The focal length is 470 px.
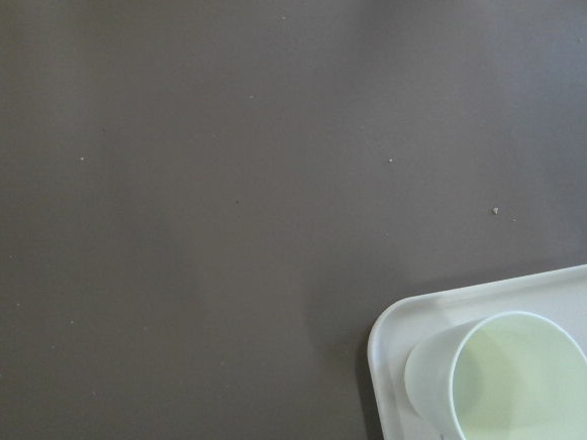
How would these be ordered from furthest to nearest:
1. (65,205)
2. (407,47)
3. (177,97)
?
(407,47)
(177,97)
(65,205)

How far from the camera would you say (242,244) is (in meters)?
0.299

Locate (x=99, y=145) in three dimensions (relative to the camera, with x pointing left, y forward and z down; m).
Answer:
(0.123, 0.300, -0.047)

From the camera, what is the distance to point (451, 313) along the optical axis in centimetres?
30.8

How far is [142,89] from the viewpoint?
314 mm

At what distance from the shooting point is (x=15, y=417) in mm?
258

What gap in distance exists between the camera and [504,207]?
33.4 cm

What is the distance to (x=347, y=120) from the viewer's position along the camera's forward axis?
331 millimetres

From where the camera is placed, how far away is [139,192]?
0.975ft

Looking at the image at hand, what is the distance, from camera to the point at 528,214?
1.100 ft

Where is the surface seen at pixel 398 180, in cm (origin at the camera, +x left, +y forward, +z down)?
(-7.3, 32.6, -2.8)

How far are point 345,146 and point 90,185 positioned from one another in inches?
6.60

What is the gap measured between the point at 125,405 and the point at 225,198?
13.5 centimetres

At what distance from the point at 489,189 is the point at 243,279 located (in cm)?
18.6

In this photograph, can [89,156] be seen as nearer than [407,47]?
Yes

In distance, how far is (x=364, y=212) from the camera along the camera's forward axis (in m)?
0.317

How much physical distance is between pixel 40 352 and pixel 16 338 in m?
0.016

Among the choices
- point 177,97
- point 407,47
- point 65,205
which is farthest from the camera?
point 407,47

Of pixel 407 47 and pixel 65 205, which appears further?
pixel 407 47

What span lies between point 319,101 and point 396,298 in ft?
0.478

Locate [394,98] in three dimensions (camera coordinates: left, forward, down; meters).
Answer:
(-0.074, 0.341, -0.089)

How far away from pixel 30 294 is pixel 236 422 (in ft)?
0.461

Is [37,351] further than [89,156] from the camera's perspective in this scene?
No
